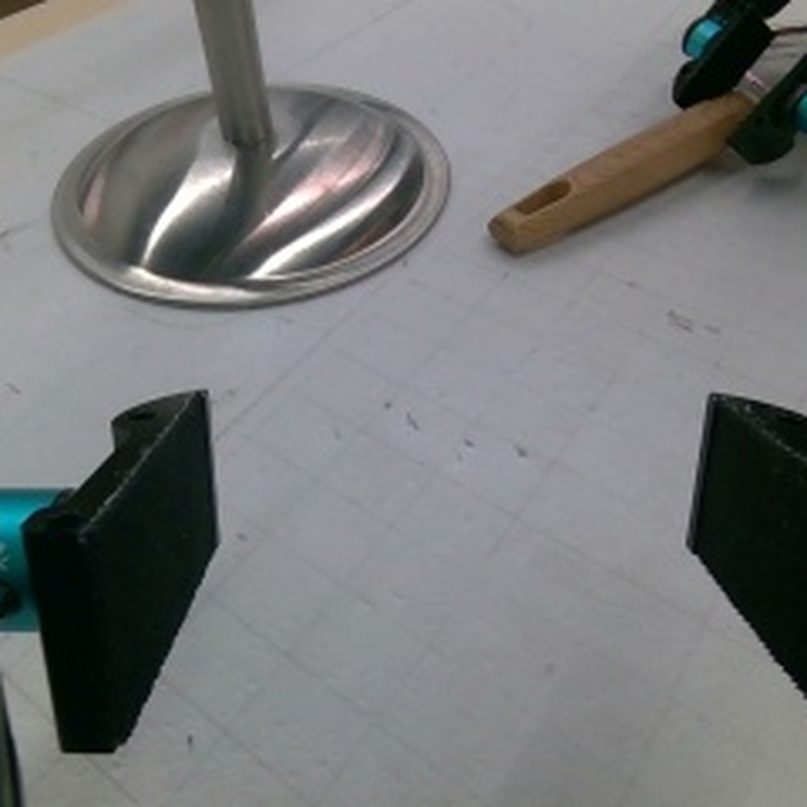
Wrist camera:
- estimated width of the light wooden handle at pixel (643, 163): 0.021 m
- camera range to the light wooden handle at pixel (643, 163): 0.262 m
